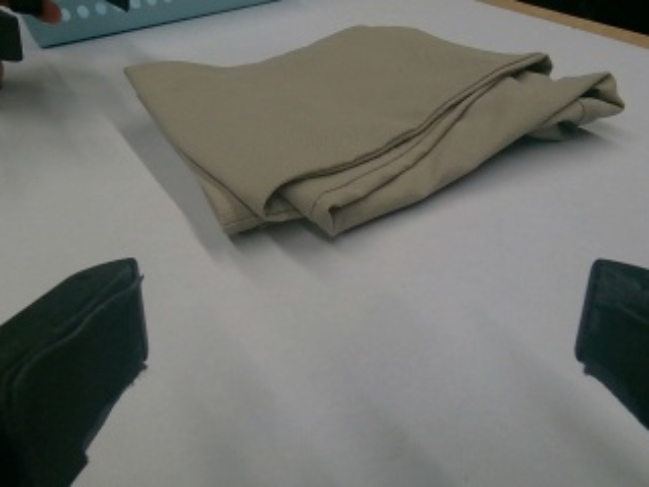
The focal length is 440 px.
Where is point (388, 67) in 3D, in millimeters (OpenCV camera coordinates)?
(41, -112, 282)

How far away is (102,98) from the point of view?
0.973ft

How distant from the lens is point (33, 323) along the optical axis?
0.062 metres

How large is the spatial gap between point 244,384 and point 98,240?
0.101 metres

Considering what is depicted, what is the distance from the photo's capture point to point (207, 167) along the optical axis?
0.624ft

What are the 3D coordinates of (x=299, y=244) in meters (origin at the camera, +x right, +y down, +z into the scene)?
(-0.011, 0.000, 0.193)

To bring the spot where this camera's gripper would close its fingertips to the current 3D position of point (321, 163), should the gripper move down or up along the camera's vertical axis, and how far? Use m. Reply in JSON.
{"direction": "up", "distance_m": 0.042}

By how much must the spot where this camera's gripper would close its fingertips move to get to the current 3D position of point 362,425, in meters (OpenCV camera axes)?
(0.003, 0.049, 0.021)

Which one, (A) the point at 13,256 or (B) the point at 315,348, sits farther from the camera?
(A) the point at 13,256

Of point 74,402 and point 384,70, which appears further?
point 384,70

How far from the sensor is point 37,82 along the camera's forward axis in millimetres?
315

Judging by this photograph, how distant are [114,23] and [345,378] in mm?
387

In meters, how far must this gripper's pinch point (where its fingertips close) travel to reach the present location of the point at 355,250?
0.077

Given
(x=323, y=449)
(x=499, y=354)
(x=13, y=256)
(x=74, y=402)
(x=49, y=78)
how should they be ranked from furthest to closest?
(x=49, y=78) > (x=13, y=256) > (x=499, y=354) > (x=323, y=449) > (x=74, y=402)

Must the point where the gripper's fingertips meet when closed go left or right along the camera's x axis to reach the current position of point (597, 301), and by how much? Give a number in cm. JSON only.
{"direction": "right", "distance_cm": 4.4}

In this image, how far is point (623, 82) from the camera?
308mm

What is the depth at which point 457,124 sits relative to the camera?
0.226m

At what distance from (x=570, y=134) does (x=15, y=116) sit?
34.1 centimetres

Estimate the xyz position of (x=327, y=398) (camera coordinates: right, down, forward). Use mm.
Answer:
(1, 49, 141)

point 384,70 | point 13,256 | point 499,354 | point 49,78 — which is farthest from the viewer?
point 49,78

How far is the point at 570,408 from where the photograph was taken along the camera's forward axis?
136 mm

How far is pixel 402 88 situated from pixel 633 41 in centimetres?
28.6

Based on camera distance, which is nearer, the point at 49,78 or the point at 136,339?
the point at 136,339

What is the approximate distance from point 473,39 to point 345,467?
364mm

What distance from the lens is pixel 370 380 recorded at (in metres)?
0.145

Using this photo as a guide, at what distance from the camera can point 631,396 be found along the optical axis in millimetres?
78

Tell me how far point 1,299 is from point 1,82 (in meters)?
0.216
